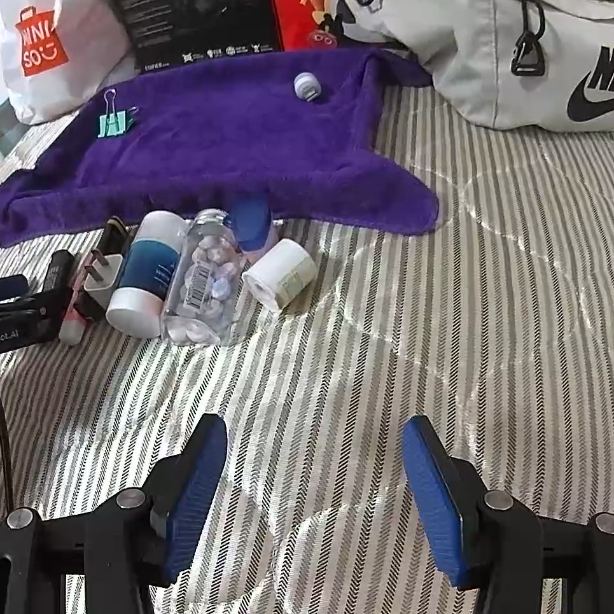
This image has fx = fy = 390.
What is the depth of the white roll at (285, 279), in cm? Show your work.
Physical size ≈ 2.7 cm
Edge pixels: (263, 256), (298, 293)
Size in pixels = sqrt((298 - 263)^2 + (293 - 256)^2) = 51 px
Distance from the camera = focal length * physical size / size in pixels = 390 * 2.7 / 51 = 20.6 cm
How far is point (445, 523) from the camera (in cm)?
7.3
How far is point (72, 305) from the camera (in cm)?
22.9
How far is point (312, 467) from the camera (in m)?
0.174
